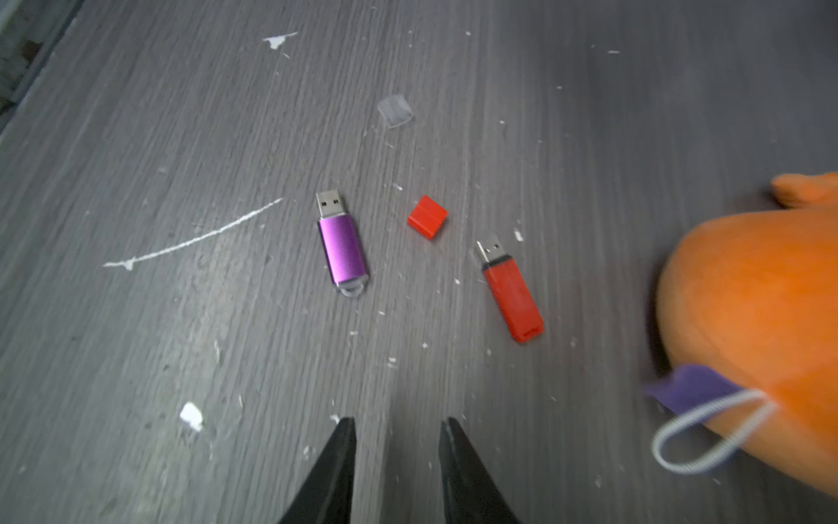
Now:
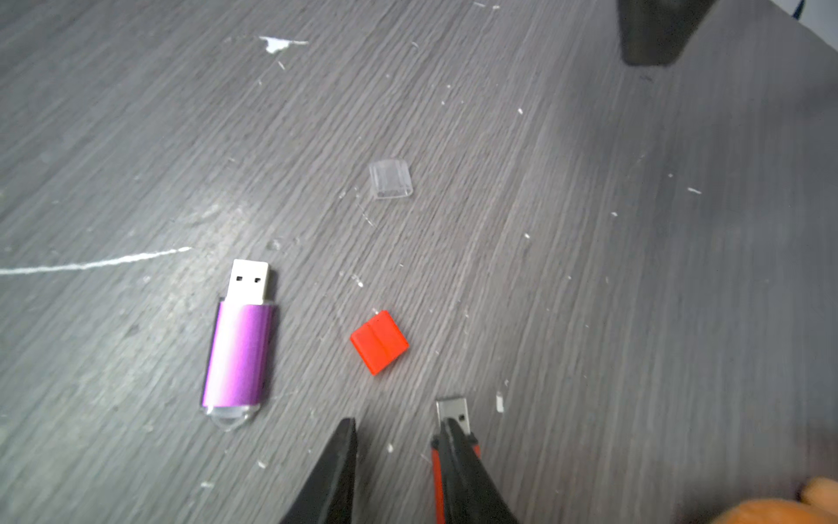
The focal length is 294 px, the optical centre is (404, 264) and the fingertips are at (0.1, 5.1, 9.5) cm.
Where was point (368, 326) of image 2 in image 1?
[418, 208]
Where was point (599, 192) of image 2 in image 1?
[544, 74]
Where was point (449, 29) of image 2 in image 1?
out of view
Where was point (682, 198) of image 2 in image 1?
[606, 60]
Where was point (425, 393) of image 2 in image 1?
[467, 243]
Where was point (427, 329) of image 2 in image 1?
[454, 203]
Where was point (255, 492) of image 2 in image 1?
[384, 329]
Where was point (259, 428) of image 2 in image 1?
[371, 293]
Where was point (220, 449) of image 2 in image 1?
[353, 311]
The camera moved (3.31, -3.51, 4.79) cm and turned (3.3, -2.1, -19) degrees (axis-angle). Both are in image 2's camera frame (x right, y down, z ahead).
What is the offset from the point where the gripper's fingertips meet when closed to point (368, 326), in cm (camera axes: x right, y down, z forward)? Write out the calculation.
In image 1: (418, 208)
Lens distortion: small, but non-square pixels can throw off triangulation
Depth ≈ 10.8 cm
Right of the camera ≈ -1.3 cm
Down from the camera ≈ 2.1 cm
From the fingertips = (right, down, depth) - fingertips = (-1.3, 2.1, 10.8) - (0.1, 5.1, 9.5) = (-1.4, -3.0, 1.3) cm
Between the fingers? no
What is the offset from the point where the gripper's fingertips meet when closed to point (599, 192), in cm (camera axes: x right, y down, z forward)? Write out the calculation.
In image 1: (544, 74)
Lens distortion: small, but non-square pixels can throw off triangulation
Depth ≈ 16.0 cm
Right of the camera ≈ 10.7 cm
Down from the camera ≈ -3.7 cm
From the fingertips = (right, down, depth) - fingertips = (10.7, -3.7, 16.0) - (0.1, 5.1, 9.5) = (10.6, -8.8, 6.5) cm
Between the fingers? no
